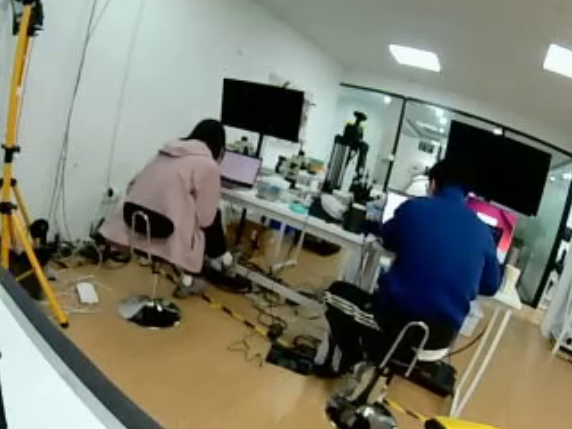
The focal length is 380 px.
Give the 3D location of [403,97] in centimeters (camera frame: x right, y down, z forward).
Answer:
(188.9, -185.0, 557.1)

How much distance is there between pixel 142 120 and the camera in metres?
3.00

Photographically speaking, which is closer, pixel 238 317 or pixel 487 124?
pixel 238 317

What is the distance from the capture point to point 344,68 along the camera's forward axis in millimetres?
5890

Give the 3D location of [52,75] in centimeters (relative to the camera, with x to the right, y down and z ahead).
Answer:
(-157.8, -104.7, 217.3)

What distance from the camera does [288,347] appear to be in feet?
6.67

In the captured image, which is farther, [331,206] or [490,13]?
[490,13]

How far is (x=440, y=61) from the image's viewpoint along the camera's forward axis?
13.837 feet

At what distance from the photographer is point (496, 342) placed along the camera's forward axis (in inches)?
58.16

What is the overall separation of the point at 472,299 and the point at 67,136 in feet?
8.97

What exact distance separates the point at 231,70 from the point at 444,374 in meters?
3.37

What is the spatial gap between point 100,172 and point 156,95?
840 mm

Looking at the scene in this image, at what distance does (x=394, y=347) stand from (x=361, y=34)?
3931 mm

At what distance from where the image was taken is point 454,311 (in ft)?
4.22

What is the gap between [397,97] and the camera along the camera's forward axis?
561.0cm

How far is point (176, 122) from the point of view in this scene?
3.32 metres

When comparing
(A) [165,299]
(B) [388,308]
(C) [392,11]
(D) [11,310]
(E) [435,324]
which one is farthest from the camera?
(C) [392,11]

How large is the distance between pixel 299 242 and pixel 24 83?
2.84 metres

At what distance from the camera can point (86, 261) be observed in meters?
2.43

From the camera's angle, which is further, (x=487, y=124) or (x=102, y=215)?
(x=487, y=124)

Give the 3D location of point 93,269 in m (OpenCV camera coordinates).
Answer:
(-1.316, 0.360, 2.335)

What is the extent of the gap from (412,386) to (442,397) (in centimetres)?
21.3

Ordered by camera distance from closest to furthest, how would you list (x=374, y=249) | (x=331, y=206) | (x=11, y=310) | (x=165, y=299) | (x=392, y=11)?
(x=11, y=310) < (x=374, y=249) < (x=331, y=206) < (x=165, y=299) < (x=392, y=11)
